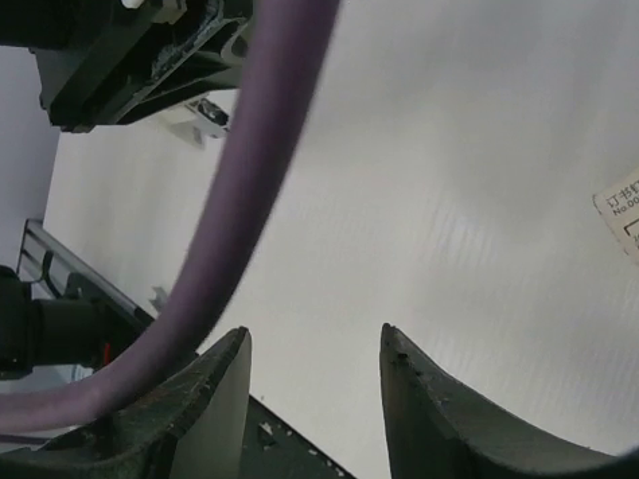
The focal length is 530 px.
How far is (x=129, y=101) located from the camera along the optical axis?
0.603ft

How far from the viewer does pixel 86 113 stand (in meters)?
0.193

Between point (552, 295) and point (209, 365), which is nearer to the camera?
point (209, 365)

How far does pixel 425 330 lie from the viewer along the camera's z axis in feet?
0.865

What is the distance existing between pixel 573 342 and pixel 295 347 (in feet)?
0.559

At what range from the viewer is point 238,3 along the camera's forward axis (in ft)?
0.448

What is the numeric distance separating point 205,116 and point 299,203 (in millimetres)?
82

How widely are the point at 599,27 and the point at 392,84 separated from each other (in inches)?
4.28

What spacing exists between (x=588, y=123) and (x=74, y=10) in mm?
194

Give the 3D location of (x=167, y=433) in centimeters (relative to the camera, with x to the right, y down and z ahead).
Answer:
(-2.2, 2.9, 7.6)

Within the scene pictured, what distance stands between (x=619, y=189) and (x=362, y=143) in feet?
0.491

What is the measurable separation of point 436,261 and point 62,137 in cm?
58.3

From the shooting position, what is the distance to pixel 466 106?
26.2cm

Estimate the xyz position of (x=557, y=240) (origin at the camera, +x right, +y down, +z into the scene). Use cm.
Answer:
(10.1, 0.0, 22.2)

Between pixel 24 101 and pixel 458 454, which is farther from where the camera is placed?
pixel 24 101

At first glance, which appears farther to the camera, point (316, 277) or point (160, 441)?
point (316, 277)

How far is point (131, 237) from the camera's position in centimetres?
50.9

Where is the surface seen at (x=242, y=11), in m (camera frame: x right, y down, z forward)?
(-0.020, -0.058, 0.137)

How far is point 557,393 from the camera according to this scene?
0.702ft

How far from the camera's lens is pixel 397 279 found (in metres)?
0.280

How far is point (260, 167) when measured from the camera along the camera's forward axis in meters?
0.068

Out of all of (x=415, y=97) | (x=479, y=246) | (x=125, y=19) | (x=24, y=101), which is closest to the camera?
(x=125, y=19)

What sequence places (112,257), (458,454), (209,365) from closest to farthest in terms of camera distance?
1. (458,454)
2. (209,365)
3. (112,257)
